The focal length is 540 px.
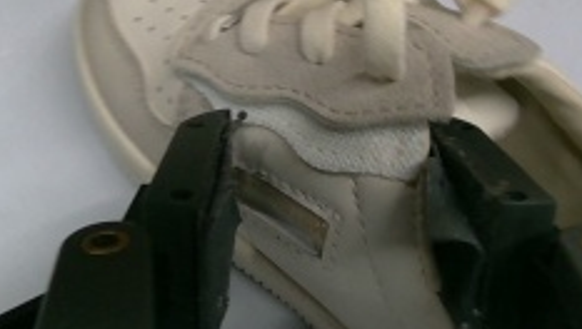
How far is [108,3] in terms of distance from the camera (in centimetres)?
14.1

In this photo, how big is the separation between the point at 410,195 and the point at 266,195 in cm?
2.8

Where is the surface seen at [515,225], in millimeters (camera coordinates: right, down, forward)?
(31, 8, 76)

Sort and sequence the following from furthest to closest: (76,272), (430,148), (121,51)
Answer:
(121,51) → (430,148) → (76,272)

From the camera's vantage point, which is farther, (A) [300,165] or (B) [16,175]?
(B) [16,175]

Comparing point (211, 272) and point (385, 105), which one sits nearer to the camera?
point (211, 272)

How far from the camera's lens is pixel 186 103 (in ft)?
0.398

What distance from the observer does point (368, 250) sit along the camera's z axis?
10.0 cm

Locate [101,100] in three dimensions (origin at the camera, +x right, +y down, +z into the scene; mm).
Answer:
(-48, -16, 136)

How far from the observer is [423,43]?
114mm

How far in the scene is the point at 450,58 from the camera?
0.371 feet

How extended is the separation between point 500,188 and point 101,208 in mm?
102

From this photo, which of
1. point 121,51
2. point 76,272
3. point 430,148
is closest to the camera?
point 76,272

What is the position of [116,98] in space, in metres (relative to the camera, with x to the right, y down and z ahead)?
(-0.044, -0.017, 0.133)

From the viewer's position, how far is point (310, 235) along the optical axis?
10.1 cm

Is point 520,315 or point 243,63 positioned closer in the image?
point 520,315

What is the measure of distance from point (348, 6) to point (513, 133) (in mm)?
51

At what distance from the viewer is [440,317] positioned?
9.3 centimetres

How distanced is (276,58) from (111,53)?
0.158 feet

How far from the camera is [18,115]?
150 millimetres

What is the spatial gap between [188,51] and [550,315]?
88mm

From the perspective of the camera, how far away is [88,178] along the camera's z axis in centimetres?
14.6

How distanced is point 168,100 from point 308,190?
0.044 m
